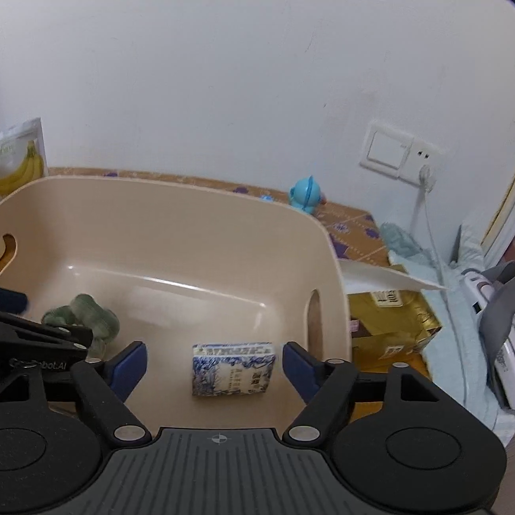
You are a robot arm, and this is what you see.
the blue-and-white tissue pack at pixel [224, 369] grasp width: 2.4 inches
the blue-and-white tissue pack at pixel [224, 369] depth from viewpoint: 8.4 inches
the cloth at pixel [455, 360] camera distance: 10.8 inches
